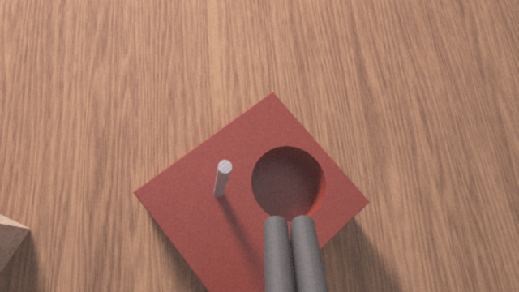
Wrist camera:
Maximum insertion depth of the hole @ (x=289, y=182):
2.2 centimeters
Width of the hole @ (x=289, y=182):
4.5 centimeters
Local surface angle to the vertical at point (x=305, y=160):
0°
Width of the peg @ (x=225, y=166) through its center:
0.6 centimeters
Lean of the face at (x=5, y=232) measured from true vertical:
0°
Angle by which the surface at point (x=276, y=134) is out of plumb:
90°
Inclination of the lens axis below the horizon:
70°
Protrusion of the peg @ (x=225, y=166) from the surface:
6.0 centimeters
